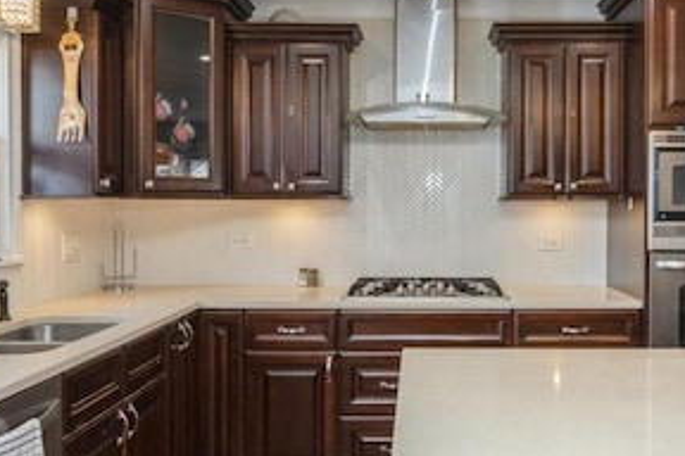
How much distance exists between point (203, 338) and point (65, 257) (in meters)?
0.79

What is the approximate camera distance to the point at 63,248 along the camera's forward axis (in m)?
3.61

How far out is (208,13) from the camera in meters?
3.56

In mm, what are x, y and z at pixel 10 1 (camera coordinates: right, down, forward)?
(-1040, -728, 2404)

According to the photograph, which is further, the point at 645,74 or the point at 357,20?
the point at 357,20

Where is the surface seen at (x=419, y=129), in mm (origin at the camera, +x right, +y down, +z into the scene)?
(410, -516, 3711)

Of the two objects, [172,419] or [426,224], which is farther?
[426,224]

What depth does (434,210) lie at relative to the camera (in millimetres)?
3966

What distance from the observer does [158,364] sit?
303cm

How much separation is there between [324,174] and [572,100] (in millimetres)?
1295

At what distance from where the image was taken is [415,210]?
3.98 meters

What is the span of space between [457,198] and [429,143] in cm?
34

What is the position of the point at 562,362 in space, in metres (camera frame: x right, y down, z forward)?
(0.65, 0.39, 2.11)

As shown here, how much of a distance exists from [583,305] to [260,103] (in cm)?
185

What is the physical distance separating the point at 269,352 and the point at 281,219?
86 centimetres

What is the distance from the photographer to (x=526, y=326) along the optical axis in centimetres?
332

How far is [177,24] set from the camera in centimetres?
350

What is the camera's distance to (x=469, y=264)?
13.0 feet

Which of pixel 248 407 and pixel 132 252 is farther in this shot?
pixel 132 252

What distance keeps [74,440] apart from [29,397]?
34 centimetres

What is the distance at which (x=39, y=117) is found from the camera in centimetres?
327
